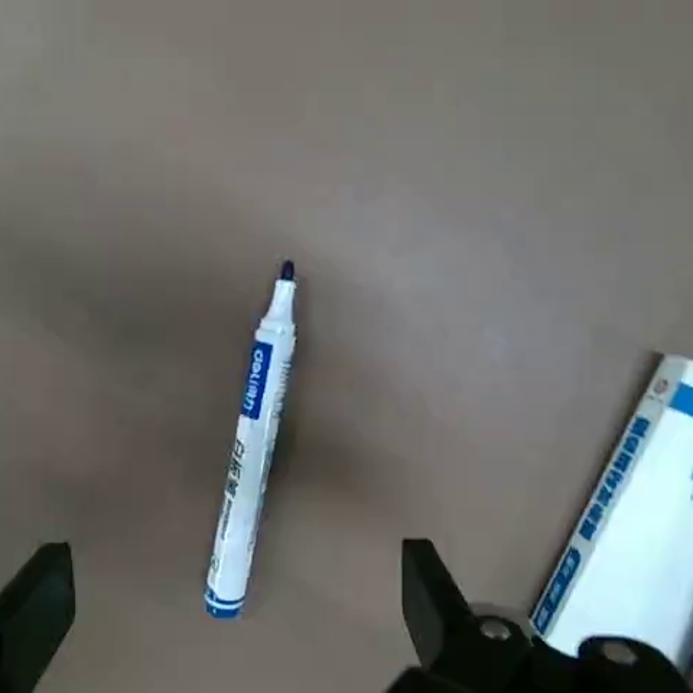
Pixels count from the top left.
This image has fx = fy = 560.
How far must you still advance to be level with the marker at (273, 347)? 5.0 cm
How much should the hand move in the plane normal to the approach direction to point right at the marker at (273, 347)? 0.8 cm right, 5.0 cm up
